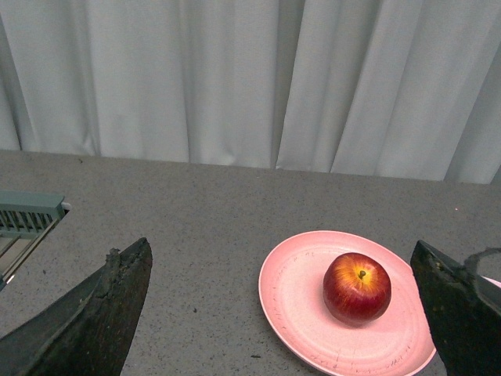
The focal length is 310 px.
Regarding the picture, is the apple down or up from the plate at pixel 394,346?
up
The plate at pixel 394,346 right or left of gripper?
right
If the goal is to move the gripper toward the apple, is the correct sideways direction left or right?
right
